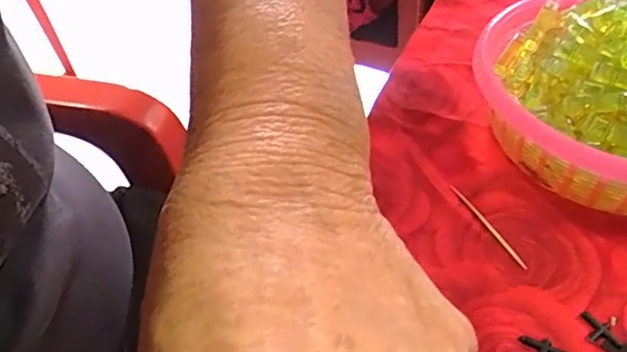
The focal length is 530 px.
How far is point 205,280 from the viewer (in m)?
0.117

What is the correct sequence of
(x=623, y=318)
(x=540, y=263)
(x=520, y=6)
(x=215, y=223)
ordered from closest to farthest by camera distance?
(x=215, y=223) → (x=623, y=318) → (x=540, y=263) → (x=520, y=6)

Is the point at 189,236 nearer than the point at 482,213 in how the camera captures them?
Yes

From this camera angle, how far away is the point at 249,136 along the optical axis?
0.135 metres

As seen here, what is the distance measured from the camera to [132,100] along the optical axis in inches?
14.94

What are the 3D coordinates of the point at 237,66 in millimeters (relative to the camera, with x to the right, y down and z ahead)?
(-20, -28, 144)

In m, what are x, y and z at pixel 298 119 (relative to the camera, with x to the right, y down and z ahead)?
(-0.004, -0.014, 0.140)

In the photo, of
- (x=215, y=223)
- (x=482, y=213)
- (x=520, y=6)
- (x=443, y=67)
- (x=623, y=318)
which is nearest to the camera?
(x=215, y=223)

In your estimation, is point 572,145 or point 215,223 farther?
point 572,145

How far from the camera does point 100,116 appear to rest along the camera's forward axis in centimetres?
37.4

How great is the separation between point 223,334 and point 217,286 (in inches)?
0.44

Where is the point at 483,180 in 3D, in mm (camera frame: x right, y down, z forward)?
(95, 3, 292)

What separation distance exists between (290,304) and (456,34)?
1.078 ft

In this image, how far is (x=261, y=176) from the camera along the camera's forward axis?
5.10 inches

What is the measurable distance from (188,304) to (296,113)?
0.056 m

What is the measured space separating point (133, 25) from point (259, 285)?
1.925m

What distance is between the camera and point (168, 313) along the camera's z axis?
12.0 cm

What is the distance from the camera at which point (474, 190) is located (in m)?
0.288

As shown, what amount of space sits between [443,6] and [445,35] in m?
0.049

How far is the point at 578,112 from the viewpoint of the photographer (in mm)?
280

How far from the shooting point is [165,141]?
384 mm

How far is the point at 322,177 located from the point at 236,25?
4.8 cm

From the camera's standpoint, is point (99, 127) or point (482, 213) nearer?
point (482, 213)
